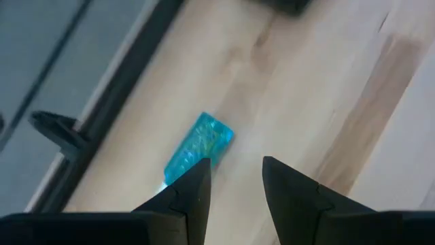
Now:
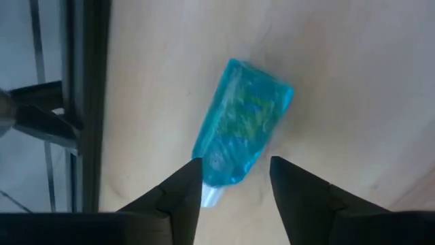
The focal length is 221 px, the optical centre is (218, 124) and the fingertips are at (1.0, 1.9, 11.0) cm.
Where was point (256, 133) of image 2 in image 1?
[209, 152]
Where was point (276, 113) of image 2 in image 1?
[222, 145]
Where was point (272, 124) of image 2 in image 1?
[219, 151]
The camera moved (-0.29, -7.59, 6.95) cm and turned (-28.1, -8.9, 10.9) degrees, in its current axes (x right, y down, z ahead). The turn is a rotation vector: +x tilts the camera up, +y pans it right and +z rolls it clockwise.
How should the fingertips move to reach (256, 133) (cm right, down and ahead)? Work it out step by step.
Match in image 1: (209, 152)
Lens distortion: small
Without the rotation = (209, 152) rotated by (28.1, 8.9, -10.9) degrees = (239, 38)
Disparity in y = 38 - 133 = -95 px
Pixels from centre = 38 - 124 = -86 px
Depth = (focal length * move down - pixels from centre * move ahead) / disparity = (221 * (-7.59) - (-86) * 6.95) / (-95) = (-1677.39 - (-597.7)) / (-95) = -1079.69 / (-95) = 11.4 cm
Right of the camera = (x - centre x) * depth / focal length = (256 - 218) * 11.4 / 221 = 2.0 cm
Down from the camera = (y - centre y) * depth / focal length = (133 - 124) * 11.4 / 221 = 0.5 cm
Offset = (right, down, depth) - fingertips = (2.0, 0.5, 11.4) - (1.0, 1.9, 11.0) = (1.0, -1.4, 0.4) cm
If I closed now, would that point be between the fingertips? maybe
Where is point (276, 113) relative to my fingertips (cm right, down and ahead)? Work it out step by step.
Match in image 1: (222, 145)
Lens distortion: small
Without the rotation = (222, 145) rotated by (28.1, 8.9, -10.9) degrees = (252, 27)
Disparity in y = 27 - 113 = -86 px
Pixels from centre = 27 - 124 = -97 px
Depth = (focal length * move down - pixels from centre * move ahead) / disparity = (221 * (-7.59) - (-97) * 6.95) / (-86) = (-1677.39 - (-674.15)) / (-86) = -1003.24 / (-86) = 11.7 cm
Right of the camera = (x - centre x) * depth / focal length = (276 - 218) * 11.7 / 221 = 3.1 cm
Down from the camera = (y - centre y) * depth / focal length = (113 - 124) * 11.7 / 221 = -0.6 cm
Offset = (right, down, depth) - fingertips = (3.1, -0.6, 11.7) - (1.0, 1.9, 11.0) = (2.1, -2.5, 0.7) cm
If I closed now, would that point be between the fingertips? no
